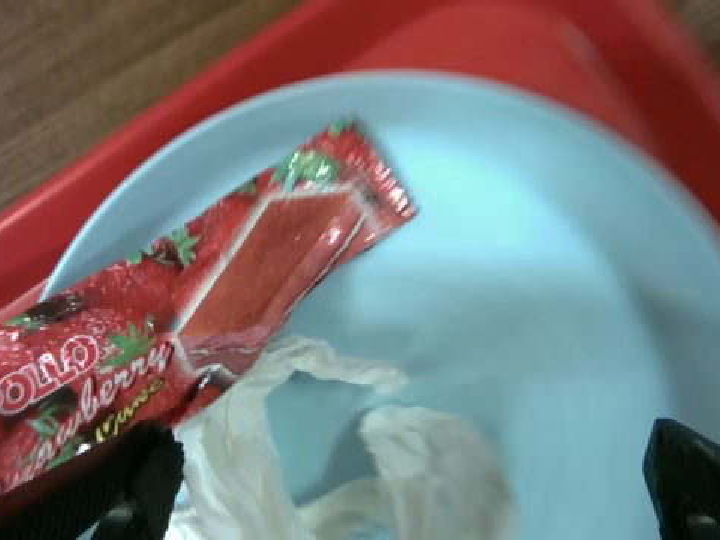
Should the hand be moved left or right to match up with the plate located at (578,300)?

Right

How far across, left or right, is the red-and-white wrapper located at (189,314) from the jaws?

5.0 cm left

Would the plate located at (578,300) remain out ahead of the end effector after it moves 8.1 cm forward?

No

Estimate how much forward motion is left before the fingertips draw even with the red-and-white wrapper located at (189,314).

2.4 cm

